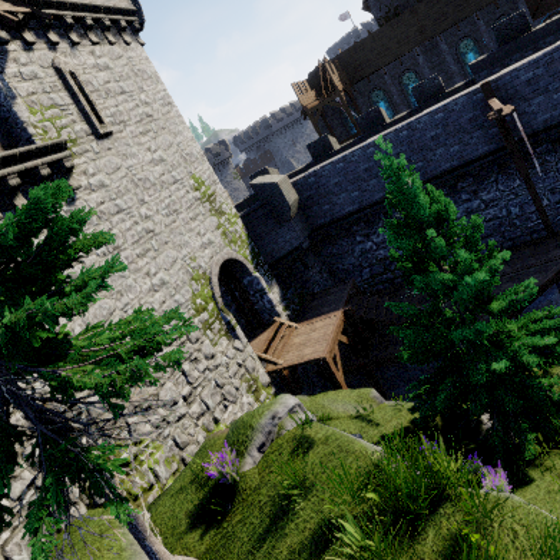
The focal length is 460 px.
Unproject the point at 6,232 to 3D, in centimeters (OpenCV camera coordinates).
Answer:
(-329, -57, 519)

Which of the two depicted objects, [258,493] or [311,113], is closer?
[258,493]

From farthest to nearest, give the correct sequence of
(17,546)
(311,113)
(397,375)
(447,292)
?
(311,113) → (397,375) → (447,292) → (17,546)

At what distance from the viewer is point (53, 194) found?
5.47 metres

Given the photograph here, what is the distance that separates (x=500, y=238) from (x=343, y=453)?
53.2ft

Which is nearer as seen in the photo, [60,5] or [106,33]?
[60,5]

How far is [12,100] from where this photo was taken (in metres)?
11.1

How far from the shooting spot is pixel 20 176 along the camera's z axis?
35.7 ft

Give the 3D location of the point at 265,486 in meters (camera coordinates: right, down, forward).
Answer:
(-0.30, 3.58, 8.33)

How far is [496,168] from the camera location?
64.7 ft

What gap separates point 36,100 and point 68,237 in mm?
8985

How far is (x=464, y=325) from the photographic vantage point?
35.2 ft

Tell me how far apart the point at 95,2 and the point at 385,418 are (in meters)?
16.9

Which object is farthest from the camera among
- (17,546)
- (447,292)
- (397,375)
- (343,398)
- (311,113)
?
(311,113)

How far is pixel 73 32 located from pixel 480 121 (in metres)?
15.6

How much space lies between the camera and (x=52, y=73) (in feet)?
42.3

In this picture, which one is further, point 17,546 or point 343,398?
point 343,398

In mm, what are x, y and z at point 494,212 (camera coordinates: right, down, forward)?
(9174, -2997, 20554)

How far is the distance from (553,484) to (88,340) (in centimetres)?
914

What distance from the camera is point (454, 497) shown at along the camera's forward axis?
6454mm

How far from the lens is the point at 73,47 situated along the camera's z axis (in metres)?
14.1

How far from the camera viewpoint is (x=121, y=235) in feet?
43.6

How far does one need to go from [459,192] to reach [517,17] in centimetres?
809
